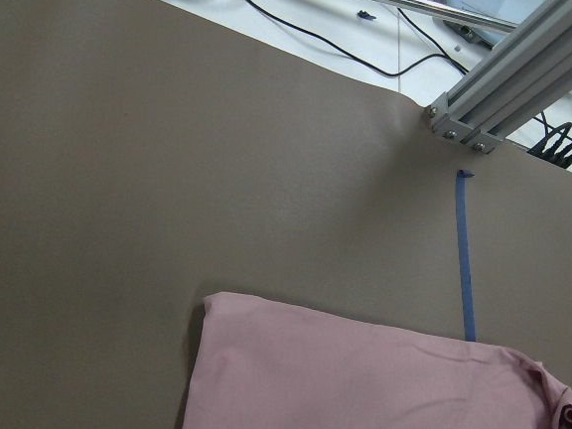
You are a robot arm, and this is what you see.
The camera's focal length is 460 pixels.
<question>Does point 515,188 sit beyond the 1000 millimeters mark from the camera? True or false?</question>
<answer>False</answer>
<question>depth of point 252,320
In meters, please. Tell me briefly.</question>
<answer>The camera sees point 252,320 at a depth of 0.279 meters.</answer>
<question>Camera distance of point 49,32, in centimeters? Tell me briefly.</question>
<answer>Relative to the camera, point 49,32 sits at a depth of 31.2 centimeters.</answer>
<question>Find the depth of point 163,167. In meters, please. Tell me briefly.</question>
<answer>Point 163,167 lies at roughly 0.303 meters from the camera.</answer>
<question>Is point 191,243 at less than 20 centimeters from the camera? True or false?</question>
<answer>False</answer>
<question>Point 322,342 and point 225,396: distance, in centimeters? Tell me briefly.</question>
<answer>The actual distance between point 322,342 and point 225,396 is close to 7.0 centimeters.</answer>
